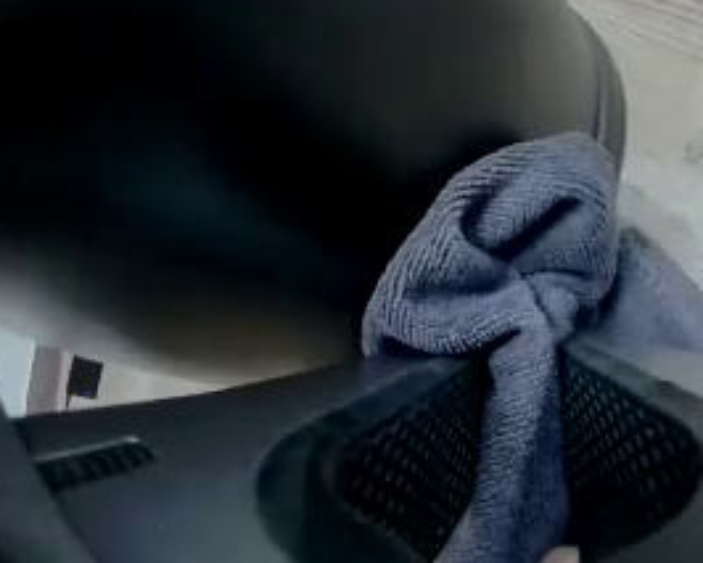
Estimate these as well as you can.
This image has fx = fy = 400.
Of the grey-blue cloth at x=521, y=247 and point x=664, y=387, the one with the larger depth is the grey-blue cloth at x=521, y=247.
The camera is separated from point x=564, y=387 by 9.8 centimetres.
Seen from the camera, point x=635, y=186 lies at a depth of 10.6 centimetres.
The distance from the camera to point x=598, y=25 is 12.6 centimetres.
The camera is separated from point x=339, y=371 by 9.8 centimetres.
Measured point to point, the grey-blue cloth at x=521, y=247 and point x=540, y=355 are 2.9 centimetres apart.
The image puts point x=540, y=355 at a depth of 9.7 centimetres.
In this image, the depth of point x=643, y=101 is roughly 10.6 centimetres.
